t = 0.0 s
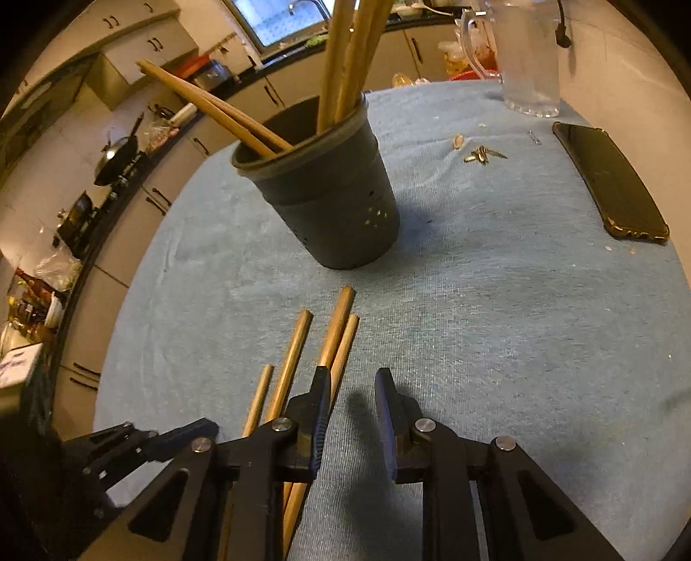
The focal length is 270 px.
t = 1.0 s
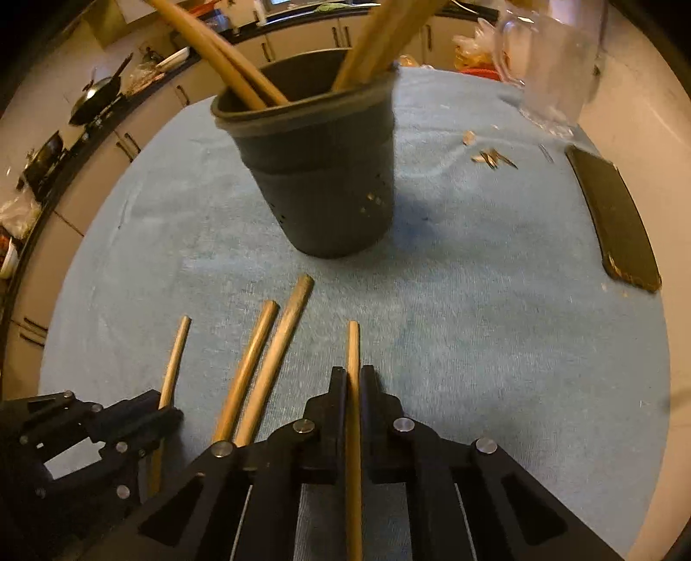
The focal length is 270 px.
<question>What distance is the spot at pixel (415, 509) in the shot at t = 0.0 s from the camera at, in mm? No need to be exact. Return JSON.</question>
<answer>{"value_mm": 103}</answer>
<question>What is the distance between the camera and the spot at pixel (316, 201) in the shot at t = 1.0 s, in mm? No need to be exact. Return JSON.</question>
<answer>{"value_mm": 109}</answer>
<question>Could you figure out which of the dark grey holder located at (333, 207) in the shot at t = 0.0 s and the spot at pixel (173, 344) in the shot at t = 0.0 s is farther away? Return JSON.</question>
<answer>{"value": "spot at pixel (173, 344) in the shot at t = 0.0 s"}</answer>
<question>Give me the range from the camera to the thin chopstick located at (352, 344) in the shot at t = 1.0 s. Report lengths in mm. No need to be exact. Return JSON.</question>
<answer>{"value_mm": 129}</answer>
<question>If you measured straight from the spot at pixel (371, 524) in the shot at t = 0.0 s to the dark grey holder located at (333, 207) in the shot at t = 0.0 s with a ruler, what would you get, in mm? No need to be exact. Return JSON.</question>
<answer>{"value_mm": 173}</answer>
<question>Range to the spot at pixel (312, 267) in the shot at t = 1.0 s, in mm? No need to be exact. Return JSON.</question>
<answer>{"value_mm": 152}</answer>
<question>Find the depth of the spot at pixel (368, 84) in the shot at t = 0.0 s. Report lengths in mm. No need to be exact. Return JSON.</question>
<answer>{"value_mm": 965}</answer>
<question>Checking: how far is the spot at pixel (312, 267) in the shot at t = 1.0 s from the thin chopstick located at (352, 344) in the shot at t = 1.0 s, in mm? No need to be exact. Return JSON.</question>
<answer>{"value_mm": 53}</answer>
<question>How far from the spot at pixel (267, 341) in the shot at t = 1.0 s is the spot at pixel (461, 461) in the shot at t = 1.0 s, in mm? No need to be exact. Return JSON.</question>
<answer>{"value_mm": 111}</answer>
